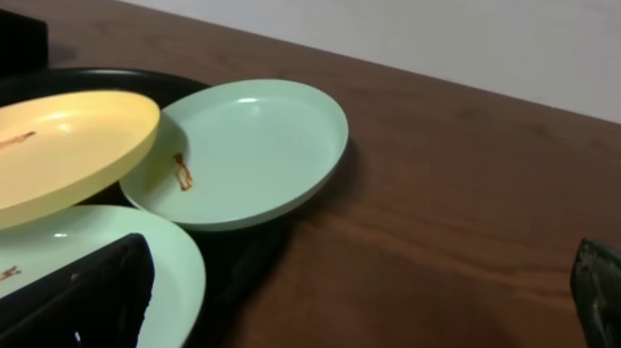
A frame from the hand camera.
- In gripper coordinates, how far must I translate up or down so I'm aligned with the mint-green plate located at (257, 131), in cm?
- Down by 10.2cm.
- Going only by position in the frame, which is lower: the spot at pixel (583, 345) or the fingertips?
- The spot at pixel (583, 345).
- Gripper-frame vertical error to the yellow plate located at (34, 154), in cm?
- Down by 9.5cm.
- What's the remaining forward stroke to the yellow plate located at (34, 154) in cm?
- 22.3cm.
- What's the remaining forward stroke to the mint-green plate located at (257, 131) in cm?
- 27.9cm.
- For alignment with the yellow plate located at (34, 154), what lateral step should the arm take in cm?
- Left by 25.9cm.
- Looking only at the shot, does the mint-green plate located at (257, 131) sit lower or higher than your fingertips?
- Higher.
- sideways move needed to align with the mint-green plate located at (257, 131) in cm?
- Left by 9.3cm.
